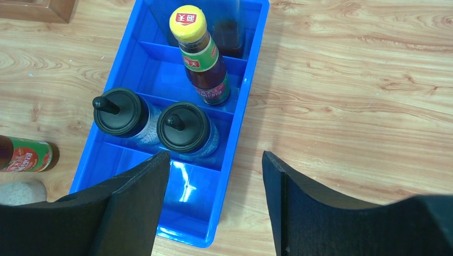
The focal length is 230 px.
Q1. Determine whether the yellow-capped bottle at [200, 58] is positioned to the right of the gripper in the frame. (yes/no)
A1. no

Q2. Please estimate how far the yellow-capped bottle at [200, 58] lies ahead of the gripper tips along its pointing axis. In m, please. Digits only.
A2. 0.130

